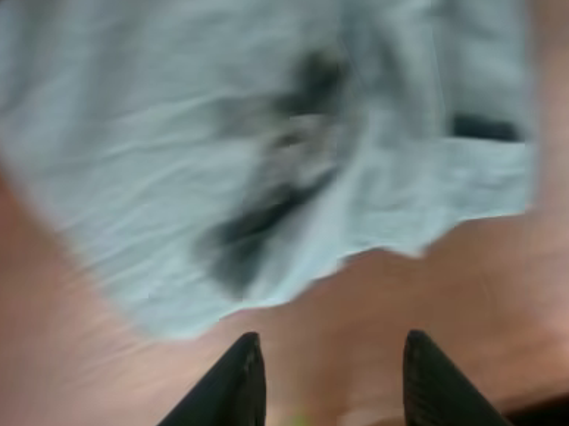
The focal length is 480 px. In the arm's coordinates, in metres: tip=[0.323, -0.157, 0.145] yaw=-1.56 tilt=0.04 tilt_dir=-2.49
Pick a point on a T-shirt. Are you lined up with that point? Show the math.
T-shirt: pixel (263, 113)
Spot straight below the gripper: (329, 127)
Gap right in the image ≈ -0.027 m
Gap up in the image ≈ 0.008 m
Image right, in the arm's axes = (cos(yaw), sin(yaw)) = (cos(-1.56), sin(-1.56)) = (0.011, -1.000)
Image up, in the arm's axes = (-sin(yaw), cos(yaw)) = (1.000, 0.011)
Move = gap right × image right + gap up × image up = -0.027 × (0.011, -1.000) + 0.008 × (1.000, 0.011) = (0.008, 0.027) m
New position = tip + move = (0.323, -0.157) + (0.008, 0.027) = (0.331, -0.130) m
Length of the move = √(0.008² + 0.027²) = 0.028 m
Lined up (within 0.02 m)? 0.028 ≥ 0.02, so no
